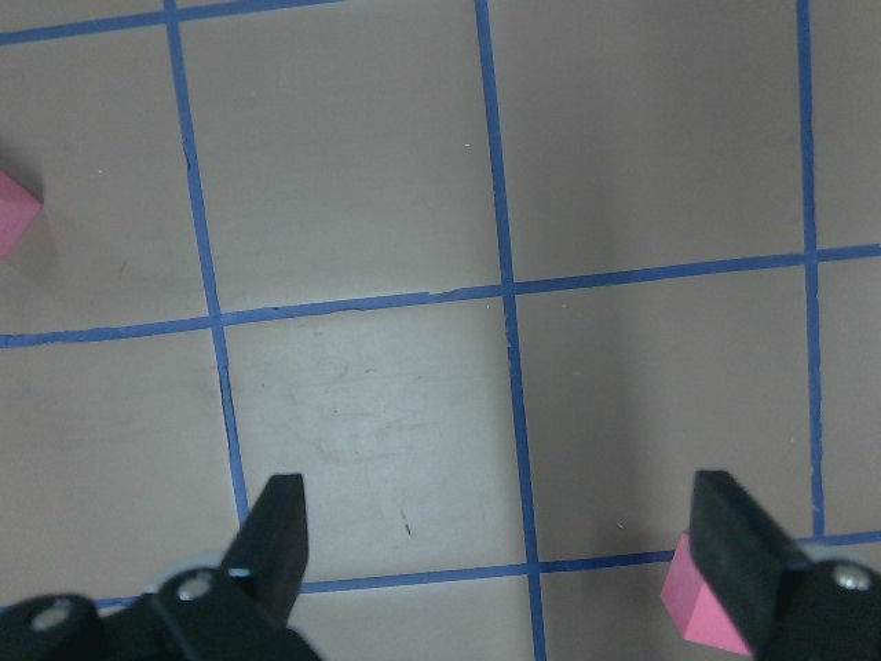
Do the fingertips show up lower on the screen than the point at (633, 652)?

no

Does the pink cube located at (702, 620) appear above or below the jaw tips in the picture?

below

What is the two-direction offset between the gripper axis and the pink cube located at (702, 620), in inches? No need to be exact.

right 7, down 10

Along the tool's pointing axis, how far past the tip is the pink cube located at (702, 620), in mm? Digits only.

284

